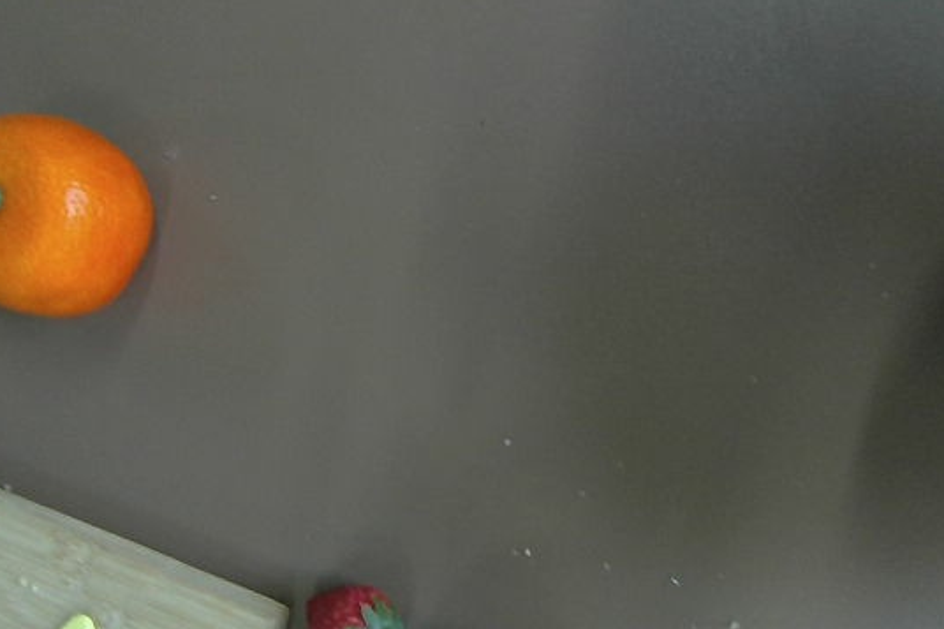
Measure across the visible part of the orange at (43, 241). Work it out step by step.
Physical size ≈ 7.1 cm
Edge pixels: (43, 115), (43, 316)
Apparent size = 316 − 115 = 201 px
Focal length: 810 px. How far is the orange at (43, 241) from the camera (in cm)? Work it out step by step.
Distance from the camera = focal length × physical size / apparent size = 810 × 7.1 / 201 = 28.6 cm
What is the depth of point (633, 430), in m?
0.285
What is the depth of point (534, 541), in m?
0.293
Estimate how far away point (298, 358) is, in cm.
31.2
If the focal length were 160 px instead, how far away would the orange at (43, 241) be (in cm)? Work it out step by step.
Distance from the camera = focal length × physical size / apparent size = 160 × 7.1 / 201 = 5.7 cm
